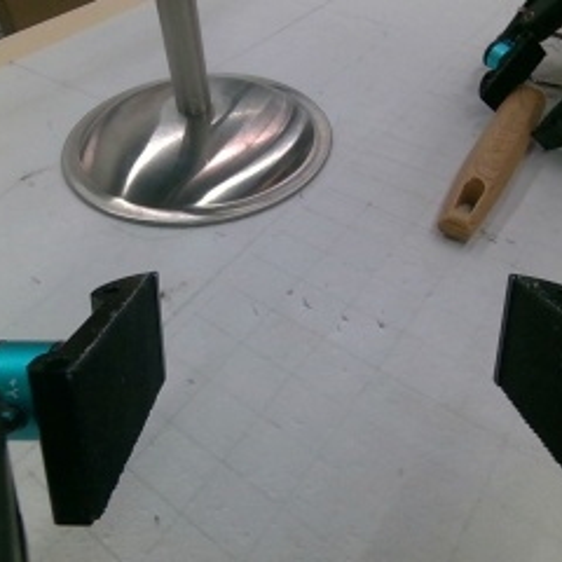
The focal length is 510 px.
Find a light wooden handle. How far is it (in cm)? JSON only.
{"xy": [497, 155], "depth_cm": 25.0}
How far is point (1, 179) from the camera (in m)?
0.270
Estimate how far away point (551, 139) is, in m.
0.266
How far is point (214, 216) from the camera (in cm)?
24.2
